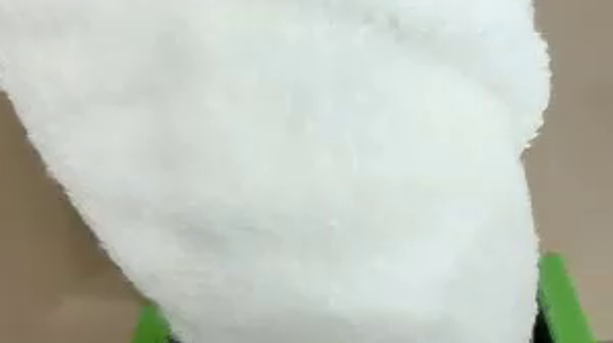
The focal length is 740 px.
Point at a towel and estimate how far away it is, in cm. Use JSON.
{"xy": [252, 58], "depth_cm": 8.7}
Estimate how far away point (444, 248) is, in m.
0.101
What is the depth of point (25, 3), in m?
0.084
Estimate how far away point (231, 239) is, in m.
0.095
